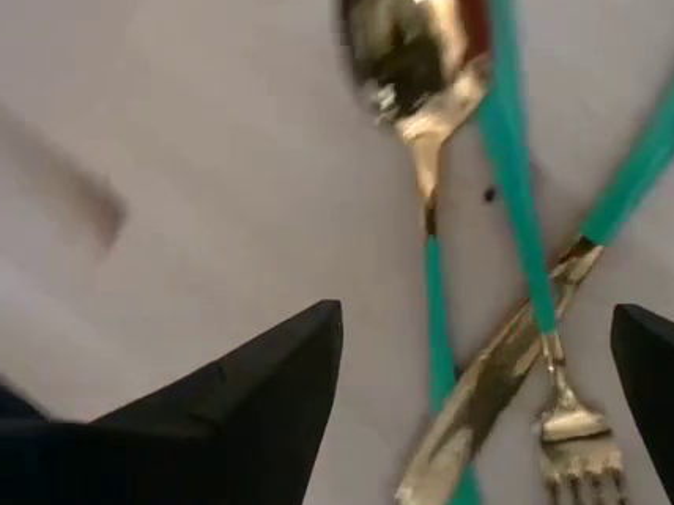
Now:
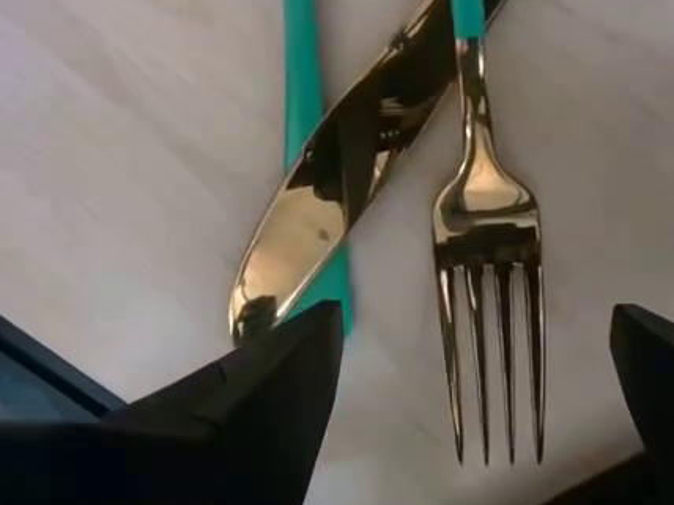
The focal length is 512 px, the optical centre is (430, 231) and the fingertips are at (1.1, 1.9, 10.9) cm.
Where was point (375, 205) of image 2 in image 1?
[490, 436]
